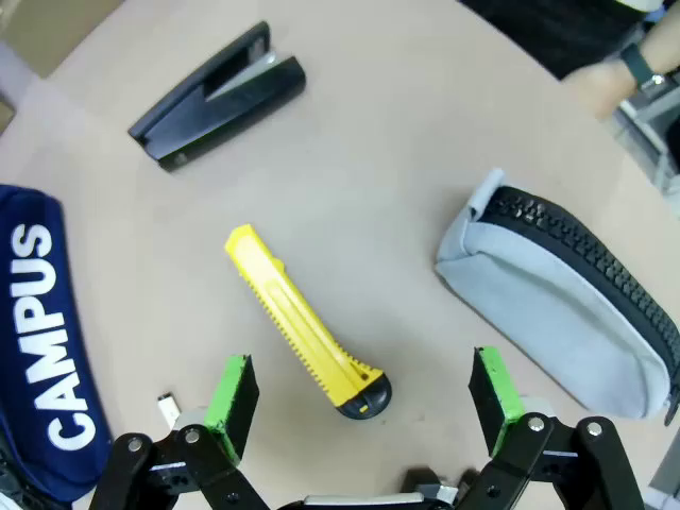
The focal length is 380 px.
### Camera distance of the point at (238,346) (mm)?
Approximately 238 mm

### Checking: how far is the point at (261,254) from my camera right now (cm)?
Approximately 24.2 cm

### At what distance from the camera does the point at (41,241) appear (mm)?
Approximately 206 mm

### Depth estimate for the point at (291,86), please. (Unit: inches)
Approximately 9.4 in

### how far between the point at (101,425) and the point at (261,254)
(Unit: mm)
Approximately 164 mm

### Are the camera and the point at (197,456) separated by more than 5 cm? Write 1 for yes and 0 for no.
1

